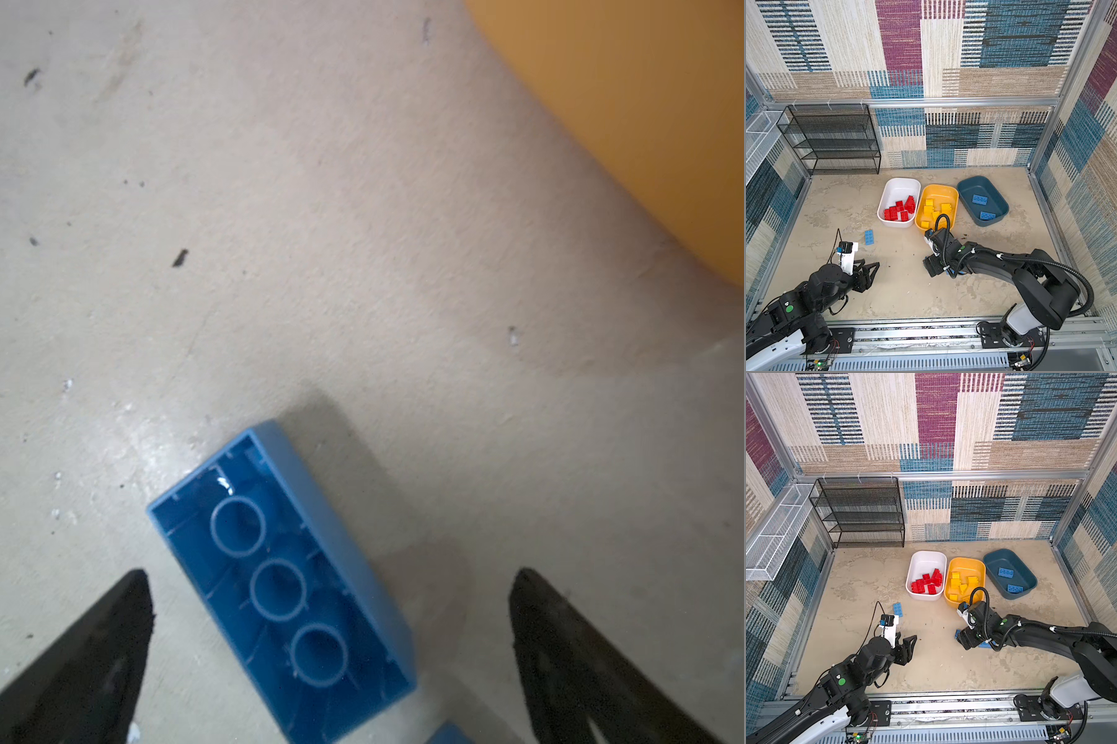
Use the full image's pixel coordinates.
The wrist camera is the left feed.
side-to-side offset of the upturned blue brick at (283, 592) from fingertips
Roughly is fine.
1 cm left

